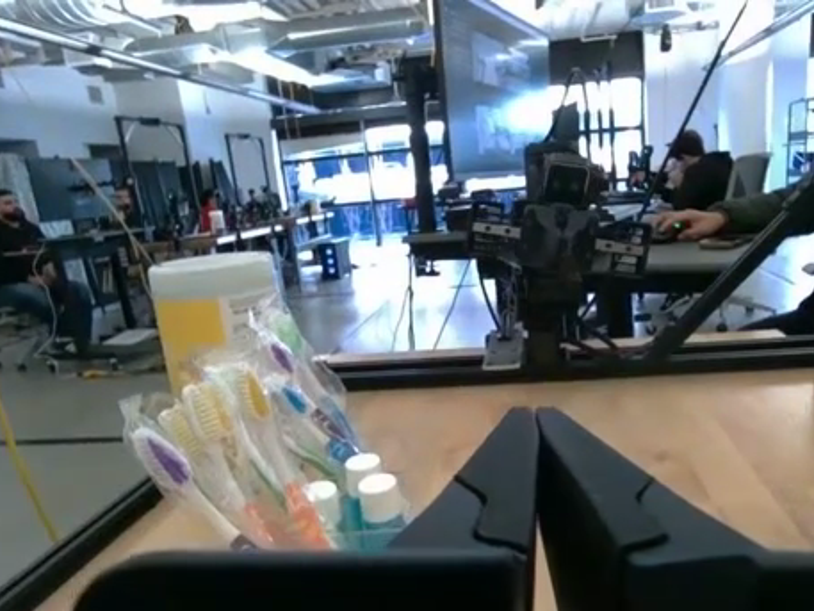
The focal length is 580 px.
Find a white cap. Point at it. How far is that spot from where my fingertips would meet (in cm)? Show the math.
Where the fingertips would meet: pixel (530, 427), depth ~ 11.0 cm
White cap: pixel (383, 505), depth ~ 32.6 cm
Forward = object depth - fingertip depth = 32.6 - 11.0 = 21.6 cm
Right of the fingertips ~ -6.2 cm
Down from the fingertips ~ 8.2 cm
Straight-line distance = sqrt(forward**2 + right**2 + down**2) = sqrt(21.6**2 + (-6.2)**2 + 8.2**2) = 23.9 cm
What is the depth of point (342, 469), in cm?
35.5
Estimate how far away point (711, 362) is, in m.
0.726
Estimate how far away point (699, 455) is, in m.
0.525
